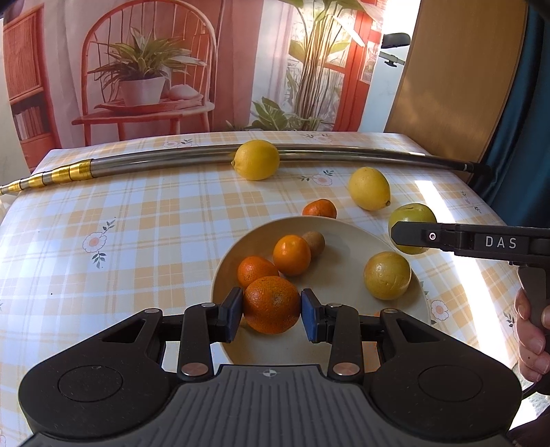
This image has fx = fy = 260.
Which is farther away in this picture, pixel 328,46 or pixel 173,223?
pixel 328,46
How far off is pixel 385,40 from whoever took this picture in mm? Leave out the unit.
690
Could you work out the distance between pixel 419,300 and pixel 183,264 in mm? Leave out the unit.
234
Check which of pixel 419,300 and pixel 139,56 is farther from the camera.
pixel 139,56
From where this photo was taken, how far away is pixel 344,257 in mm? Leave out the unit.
265
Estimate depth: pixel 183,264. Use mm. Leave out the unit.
242
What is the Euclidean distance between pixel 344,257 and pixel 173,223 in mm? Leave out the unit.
193
